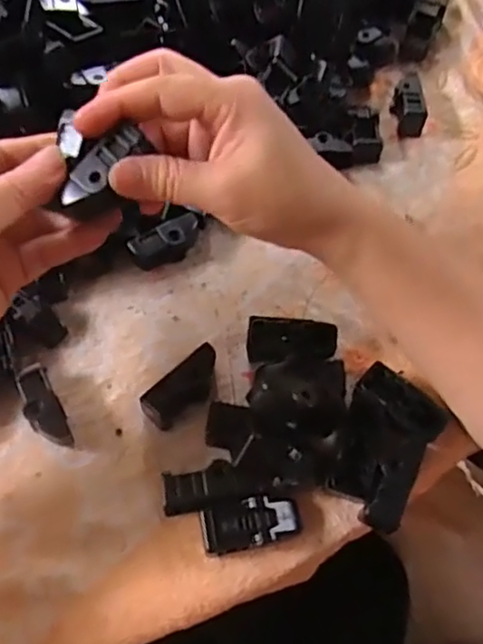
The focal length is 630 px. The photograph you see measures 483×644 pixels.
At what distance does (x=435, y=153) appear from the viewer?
440 mm

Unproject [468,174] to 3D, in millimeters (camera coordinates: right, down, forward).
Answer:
(154, -100, 428)

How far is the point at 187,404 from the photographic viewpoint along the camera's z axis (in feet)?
1.120

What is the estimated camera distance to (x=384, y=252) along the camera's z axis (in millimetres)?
302

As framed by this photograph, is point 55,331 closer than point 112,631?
No

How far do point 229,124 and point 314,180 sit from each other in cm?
4.5

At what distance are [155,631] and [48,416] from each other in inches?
4.63

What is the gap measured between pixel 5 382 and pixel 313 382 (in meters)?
0.164

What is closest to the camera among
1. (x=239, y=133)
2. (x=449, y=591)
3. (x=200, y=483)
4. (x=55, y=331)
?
(x=239, y=133)

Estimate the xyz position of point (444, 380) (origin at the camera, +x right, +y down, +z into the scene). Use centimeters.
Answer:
(10.6, 3.1, 32.7)

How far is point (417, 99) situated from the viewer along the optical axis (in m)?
0.434

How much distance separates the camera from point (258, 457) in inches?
12.34

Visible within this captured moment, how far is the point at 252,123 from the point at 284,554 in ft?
0.677

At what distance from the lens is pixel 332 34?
1.481ft

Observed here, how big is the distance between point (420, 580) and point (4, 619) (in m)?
0.357

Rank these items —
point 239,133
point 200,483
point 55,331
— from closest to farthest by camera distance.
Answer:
point 239,133 < point 200,483 < point 55,331

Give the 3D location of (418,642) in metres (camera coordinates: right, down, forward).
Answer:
(0.146, 0.265, 0.517)

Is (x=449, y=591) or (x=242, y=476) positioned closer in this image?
(x=242, y=476)

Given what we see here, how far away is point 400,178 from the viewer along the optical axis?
429 mm

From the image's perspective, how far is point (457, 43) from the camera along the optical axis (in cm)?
49.0

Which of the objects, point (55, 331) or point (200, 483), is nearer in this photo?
point (200, 483)

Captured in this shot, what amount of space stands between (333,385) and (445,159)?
202 millimetres

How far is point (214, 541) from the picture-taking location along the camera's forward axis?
0.298 m
